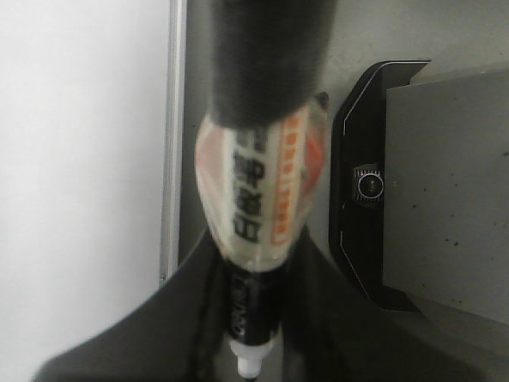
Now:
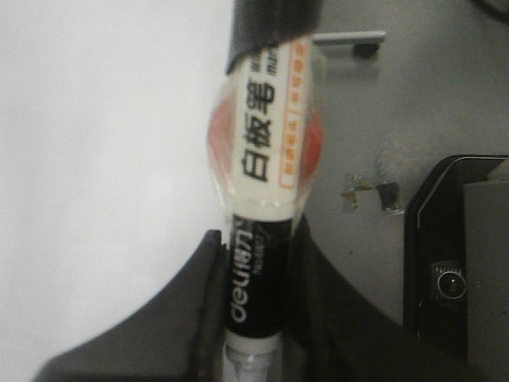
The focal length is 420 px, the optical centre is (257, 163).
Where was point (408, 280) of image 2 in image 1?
[333, 185]
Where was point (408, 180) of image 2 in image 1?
[337, 89]
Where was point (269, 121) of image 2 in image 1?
moved
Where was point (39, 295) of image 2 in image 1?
out of view
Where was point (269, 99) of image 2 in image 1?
moved
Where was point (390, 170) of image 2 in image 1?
[320, 79]
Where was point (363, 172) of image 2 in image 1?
hidden
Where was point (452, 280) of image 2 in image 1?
[371, 181]
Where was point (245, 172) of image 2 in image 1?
moved
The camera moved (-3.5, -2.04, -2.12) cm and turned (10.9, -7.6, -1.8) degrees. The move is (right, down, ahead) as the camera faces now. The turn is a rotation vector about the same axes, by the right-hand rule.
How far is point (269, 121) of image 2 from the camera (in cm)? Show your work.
Same point in image 1: it moved, so can't triangulate
Depth by eye: about 9.1 cm
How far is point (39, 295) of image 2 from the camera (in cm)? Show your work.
Same point in image 1: out of view, so can't triangulate
Depth by eye: about 24.4 cm
